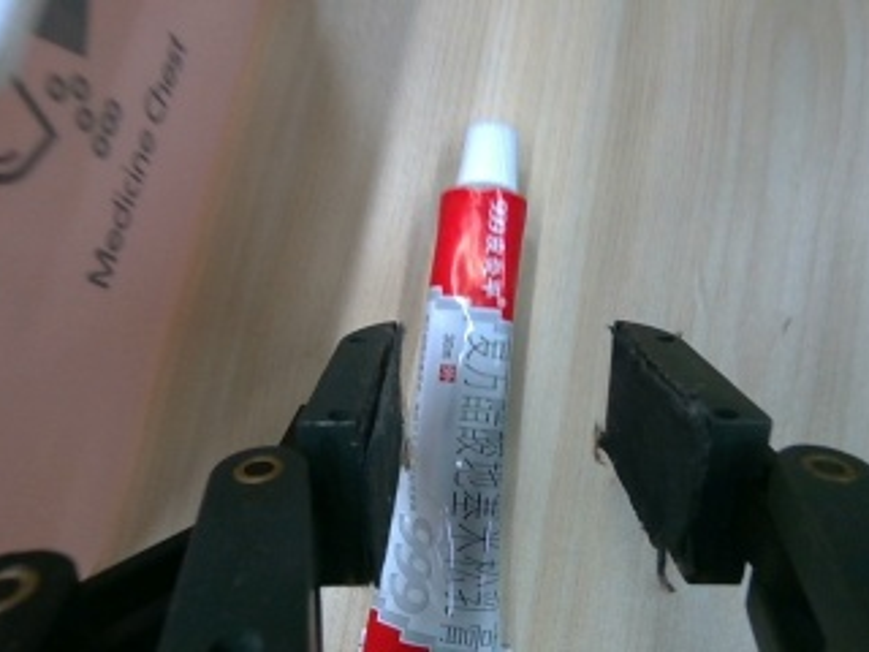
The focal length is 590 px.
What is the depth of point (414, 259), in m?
0.150
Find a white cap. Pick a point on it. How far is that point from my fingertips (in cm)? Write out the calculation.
Where the fingertips would meet: at (508, 365), depth ≈ 11.4 cm
White cap: at (490, 169), depth ≈ 13.7 cm
Forward = object depth - fingertip depth = 13.7 - 11.4 = 2.3 cm
Right of the fingertips ≈ -0.2 cm
Down from the fingertips ≈ -4.4 cm
Straight-line distance = √(forward² + right² + down²) = √(2.3² + (-0.2)² + (-4.4)²) = 5.0 cm
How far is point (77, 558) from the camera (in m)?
0.126
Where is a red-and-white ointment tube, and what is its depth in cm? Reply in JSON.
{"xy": [441, 582], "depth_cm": 12.3}
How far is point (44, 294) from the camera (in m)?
0.100
